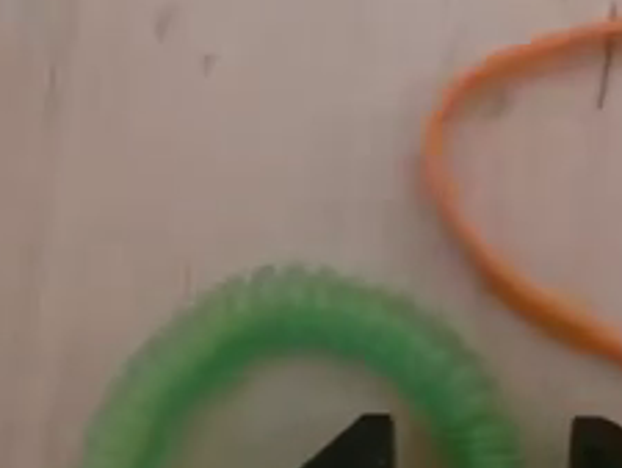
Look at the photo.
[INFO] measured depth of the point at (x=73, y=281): 12.3 cm
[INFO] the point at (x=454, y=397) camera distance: 11.2 cm
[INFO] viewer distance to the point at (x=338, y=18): 12.2 cm
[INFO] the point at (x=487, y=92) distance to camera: 11.8 cm
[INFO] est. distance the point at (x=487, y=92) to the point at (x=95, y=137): 5.3 cm
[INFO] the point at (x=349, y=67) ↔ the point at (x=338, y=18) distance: 0.7 cm
